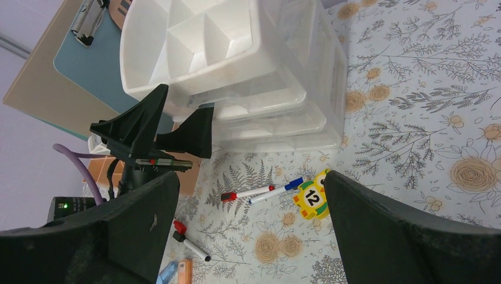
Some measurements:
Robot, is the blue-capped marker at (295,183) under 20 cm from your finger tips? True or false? false
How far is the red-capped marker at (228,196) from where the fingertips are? The red-capped marker at (228,196) is 31.9 cm away.
